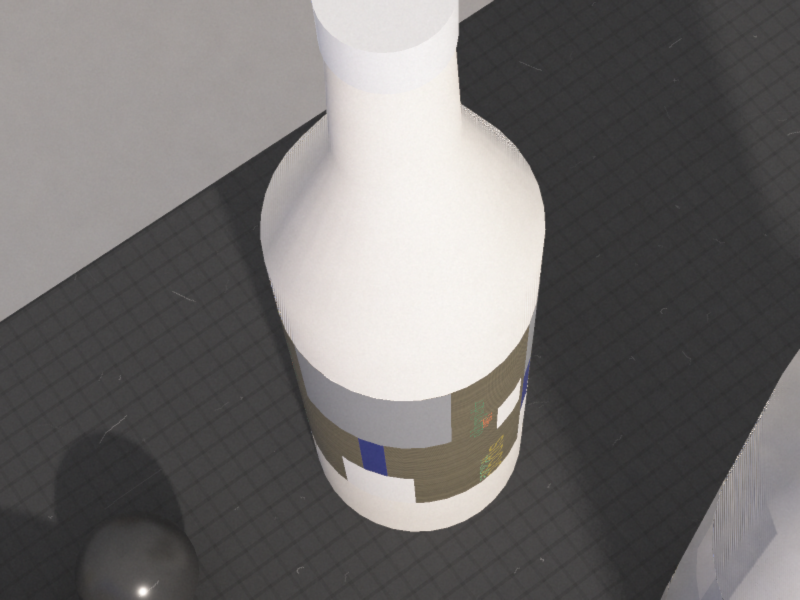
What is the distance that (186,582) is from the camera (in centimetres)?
57.0

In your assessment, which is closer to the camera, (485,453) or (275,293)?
(275,293)

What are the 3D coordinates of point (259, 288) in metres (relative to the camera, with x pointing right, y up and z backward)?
(-0.054, 0.004, -0.642)

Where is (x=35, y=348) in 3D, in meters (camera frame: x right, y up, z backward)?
(-0.138, -0.018, -0.636)

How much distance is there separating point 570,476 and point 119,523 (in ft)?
0.535

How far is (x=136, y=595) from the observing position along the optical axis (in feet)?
1.836

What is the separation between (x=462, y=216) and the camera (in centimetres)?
40.5

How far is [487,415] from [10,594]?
0.205 m

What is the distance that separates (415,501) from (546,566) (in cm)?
6.3

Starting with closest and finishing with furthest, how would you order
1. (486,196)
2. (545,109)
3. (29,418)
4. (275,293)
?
(486,196), (275,293), (29,418), (545,109)

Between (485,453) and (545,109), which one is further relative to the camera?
(545,109)

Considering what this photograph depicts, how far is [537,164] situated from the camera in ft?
2.157

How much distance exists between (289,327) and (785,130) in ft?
0.917

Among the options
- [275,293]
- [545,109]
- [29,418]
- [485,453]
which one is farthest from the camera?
[545,109]

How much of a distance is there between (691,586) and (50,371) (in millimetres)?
269

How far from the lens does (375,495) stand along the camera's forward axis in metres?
0.568

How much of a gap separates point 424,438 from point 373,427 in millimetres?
17

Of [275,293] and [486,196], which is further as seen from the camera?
[275,293]

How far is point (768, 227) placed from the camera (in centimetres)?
64.4

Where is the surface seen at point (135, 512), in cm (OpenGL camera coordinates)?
(-9.1, -7.3, -57.8)

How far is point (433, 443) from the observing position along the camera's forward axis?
0.505 meters

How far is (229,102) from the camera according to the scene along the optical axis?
1373 mm

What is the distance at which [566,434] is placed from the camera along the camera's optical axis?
61.6 cm
